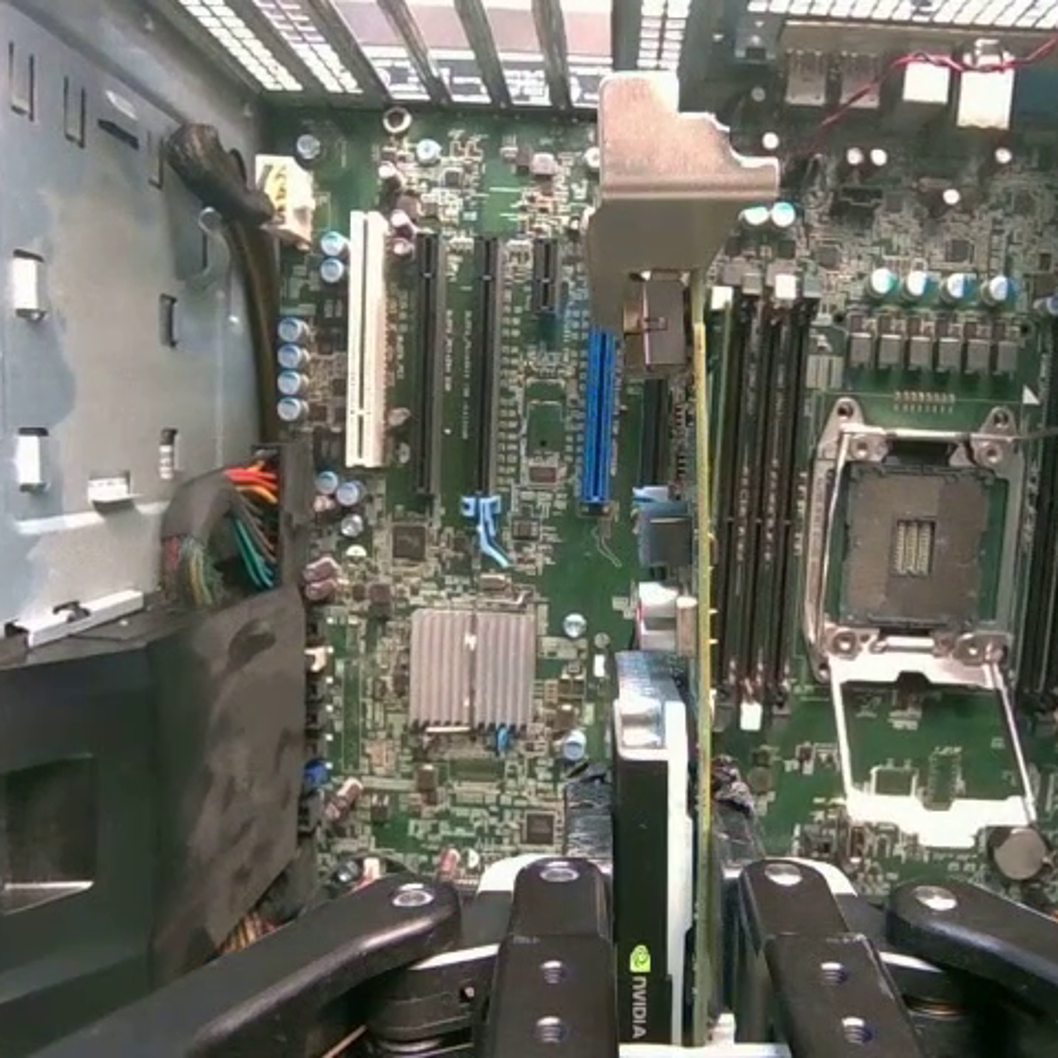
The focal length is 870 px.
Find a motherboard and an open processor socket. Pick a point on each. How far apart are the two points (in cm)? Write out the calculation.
Motherboard: at (483, 574), depth ≈ 31.6 cm
Open processor socket: at (900, 538), depth ≈ 31.3 cm
Offset in the image plane ≈ 15.1 cm
Depth offset = 31.6 - 31.3 = 0.3 cm
Distance = sqrt(offset in the image plane^2 + depth offset^2) = sqrt(15.1^2 + 0.3^2) = 15.1 cm
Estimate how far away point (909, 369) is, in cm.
30.7
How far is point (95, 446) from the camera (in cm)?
21.7
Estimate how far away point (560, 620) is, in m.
0.32
